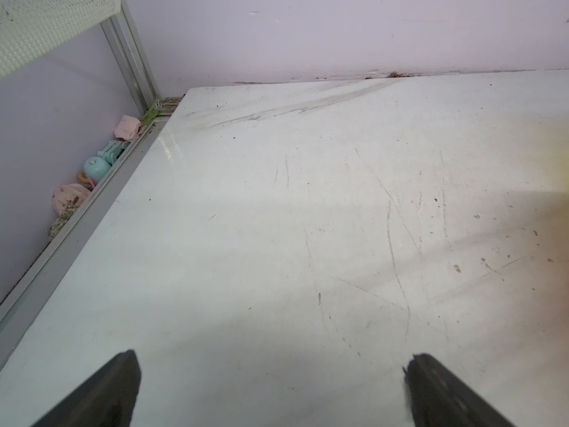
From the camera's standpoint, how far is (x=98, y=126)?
14.48 inches

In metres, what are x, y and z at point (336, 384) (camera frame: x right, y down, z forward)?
(0.029, 0.090, 0.158)

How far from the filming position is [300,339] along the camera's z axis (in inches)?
6.91

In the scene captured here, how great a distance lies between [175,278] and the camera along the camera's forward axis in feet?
0.699

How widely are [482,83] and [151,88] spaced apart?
466mm

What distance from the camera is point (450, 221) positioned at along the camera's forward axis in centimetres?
22.3

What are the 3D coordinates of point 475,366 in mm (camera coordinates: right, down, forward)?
(106, 79, 157)

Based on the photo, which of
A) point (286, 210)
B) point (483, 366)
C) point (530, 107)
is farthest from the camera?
point (530, 107)

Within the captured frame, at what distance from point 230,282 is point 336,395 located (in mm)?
98

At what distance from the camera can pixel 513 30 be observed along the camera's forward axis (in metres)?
0.337

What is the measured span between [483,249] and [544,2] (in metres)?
0.308

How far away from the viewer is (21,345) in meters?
0.189

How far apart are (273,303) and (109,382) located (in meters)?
0.123

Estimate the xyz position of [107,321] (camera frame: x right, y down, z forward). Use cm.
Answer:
(-12.5, 7.2, 19.5)

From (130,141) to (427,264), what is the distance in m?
0.390

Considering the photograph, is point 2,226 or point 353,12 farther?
point 353,12

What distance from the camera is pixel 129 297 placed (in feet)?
0.677

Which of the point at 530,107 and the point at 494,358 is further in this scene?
the point at 530,107

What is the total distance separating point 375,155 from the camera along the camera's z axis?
0.933 ft

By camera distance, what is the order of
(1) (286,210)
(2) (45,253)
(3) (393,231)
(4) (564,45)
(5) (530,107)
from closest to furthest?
(3) (393,231) < (1) (286,210) < (2) (45,253) < (5) (530,107) < (4) (564,45)

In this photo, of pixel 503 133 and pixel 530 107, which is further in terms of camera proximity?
pixel 530 107

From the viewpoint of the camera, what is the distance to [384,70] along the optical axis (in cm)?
38.7

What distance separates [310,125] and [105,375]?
300mm
